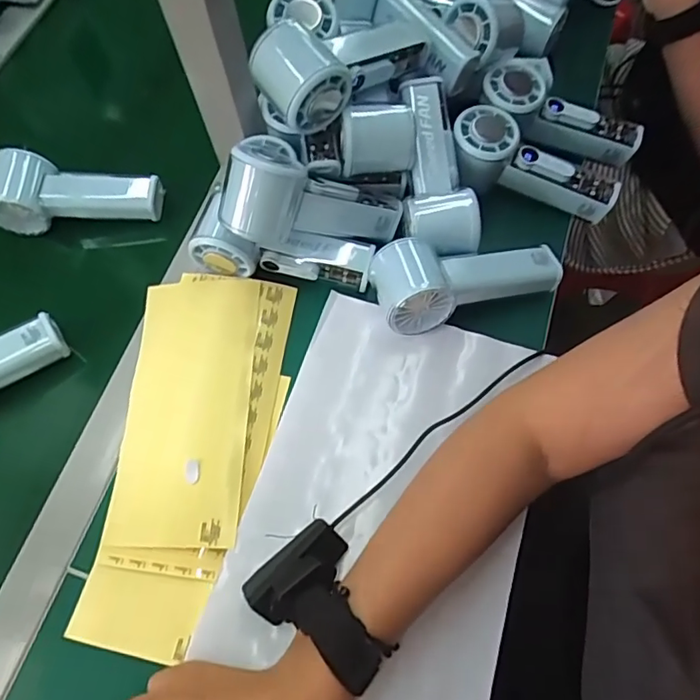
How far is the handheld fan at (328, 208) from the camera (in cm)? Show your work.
Edges: (228, 158), (392, 239)
Physical size ≈ 15.0 cm
Apparent size = sqrt((392 - 228)^2 + (239 - 158)^2) = 183 px
Focal length ≈ 530 px
Depth = focal length * physical size / apparent size = 530 * 15.0 / 183 = 43.4 cm
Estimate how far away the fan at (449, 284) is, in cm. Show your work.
Edges: (378, 302), (549, 248)
Physical size ≈ 14.7 cm
Apparent size = sqrt((549 - 378)^2 + (302 - 248)^2) = 179 px
Depth = focal length * physical size / apparent size = 530 * 14.7 / 179 = 43.5 cm
